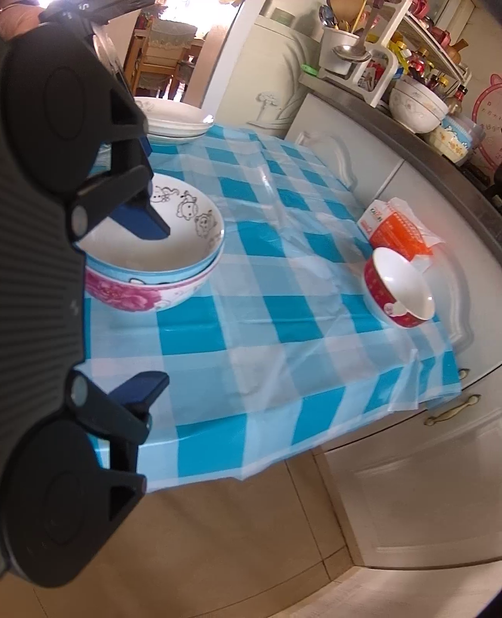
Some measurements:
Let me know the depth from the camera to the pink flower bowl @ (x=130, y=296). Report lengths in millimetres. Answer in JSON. {"result_mm": 178}
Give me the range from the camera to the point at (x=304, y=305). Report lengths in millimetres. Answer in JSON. {"result_mm": 305}
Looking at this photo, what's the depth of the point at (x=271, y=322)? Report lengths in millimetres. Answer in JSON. {"result_mm": 275}
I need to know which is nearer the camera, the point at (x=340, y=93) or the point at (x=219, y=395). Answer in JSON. {"result": "point at (x=219, y=395)"}
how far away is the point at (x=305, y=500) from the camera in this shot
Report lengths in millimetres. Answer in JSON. {"result_mm": 691}
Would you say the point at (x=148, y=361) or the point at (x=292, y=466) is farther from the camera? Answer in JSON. {"result": "point at (x=292, y=466)"}
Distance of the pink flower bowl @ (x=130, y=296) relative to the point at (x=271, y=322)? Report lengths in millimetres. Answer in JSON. {"result_mm": 143}
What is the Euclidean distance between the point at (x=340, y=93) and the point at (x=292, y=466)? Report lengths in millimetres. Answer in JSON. {"result_mm": 1018}
